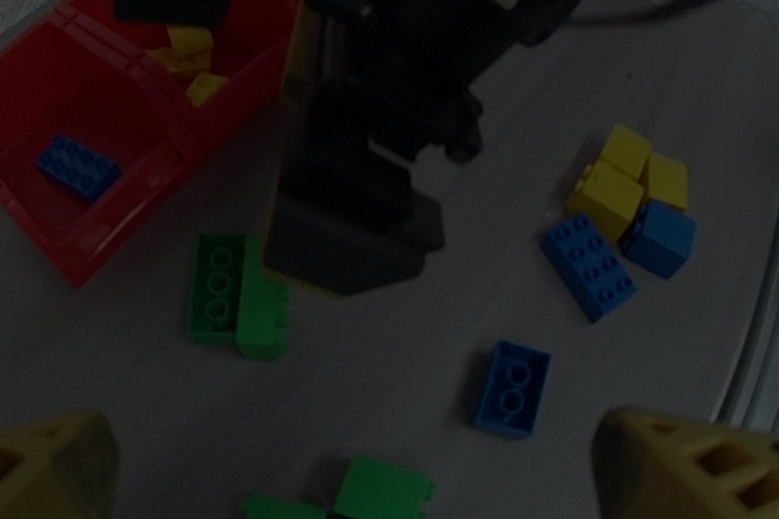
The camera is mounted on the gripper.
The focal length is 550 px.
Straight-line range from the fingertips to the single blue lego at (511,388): 0.208 m.
